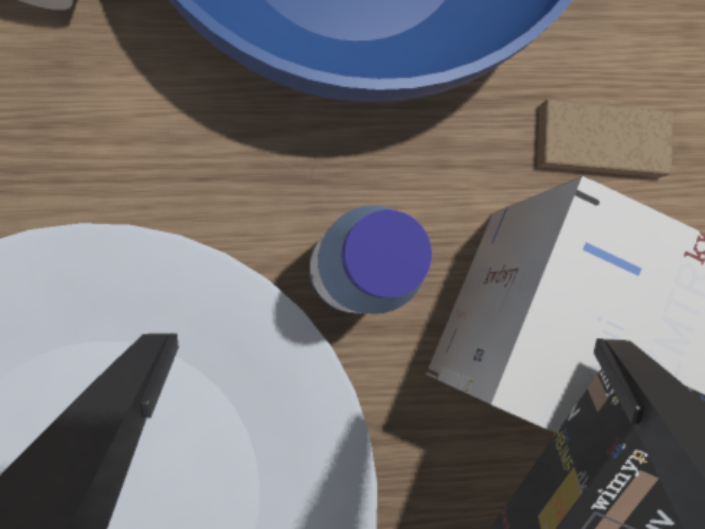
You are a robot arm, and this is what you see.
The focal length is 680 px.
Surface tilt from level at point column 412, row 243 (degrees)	0 degrees
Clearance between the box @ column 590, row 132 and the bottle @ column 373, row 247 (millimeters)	90 mm
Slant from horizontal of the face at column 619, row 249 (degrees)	0 degrees
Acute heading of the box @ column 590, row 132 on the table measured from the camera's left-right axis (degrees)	4 degrees
